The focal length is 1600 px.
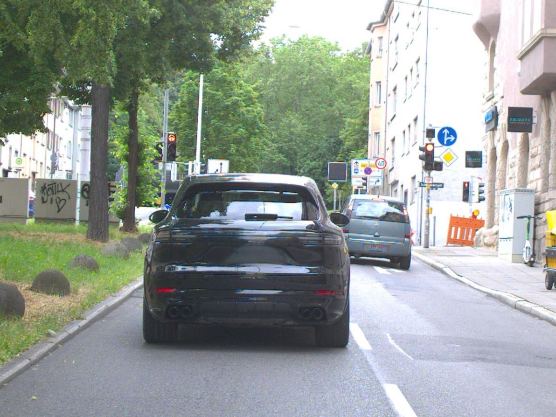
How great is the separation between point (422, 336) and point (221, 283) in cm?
402

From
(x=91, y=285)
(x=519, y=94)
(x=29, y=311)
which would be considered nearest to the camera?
(x=29, y=311)

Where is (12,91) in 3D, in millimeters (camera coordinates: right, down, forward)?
(-5654, -2473, 34135)

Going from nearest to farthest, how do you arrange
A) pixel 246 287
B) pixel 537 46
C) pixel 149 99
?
1. pixel 246 287
2. pixel 537 46
3. pixel 149 99

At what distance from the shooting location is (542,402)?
12.6 metres

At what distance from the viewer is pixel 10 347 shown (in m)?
13.4

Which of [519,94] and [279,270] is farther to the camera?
[519,94]

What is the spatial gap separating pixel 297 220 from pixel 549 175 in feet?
84.4

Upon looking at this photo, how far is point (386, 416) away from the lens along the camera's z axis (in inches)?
429

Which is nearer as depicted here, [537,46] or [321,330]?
[321,330]

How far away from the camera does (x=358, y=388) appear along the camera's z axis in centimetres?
1231

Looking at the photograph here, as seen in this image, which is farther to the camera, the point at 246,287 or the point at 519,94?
the point at 519,94

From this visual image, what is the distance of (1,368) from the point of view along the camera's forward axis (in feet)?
40.0

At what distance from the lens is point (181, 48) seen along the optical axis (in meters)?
39.2

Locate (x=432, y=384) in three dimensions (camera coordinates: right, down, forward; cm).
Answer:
(126, 143, 1311)

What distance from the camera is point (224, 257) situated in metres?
14.5

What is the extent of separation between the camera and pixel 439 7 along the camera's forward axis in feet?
234

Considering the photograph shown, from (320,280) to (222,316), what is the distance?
0.94 m

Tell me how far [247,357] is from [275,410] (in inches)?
138

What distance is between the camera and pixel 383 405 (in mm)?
11434

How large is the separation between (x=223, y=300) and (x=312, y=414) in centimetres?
351

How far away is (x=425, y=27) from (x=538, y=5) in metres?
39.3

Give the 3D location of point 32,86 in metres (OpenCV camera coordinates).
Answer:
(-5.16, -2.53, 33.58)
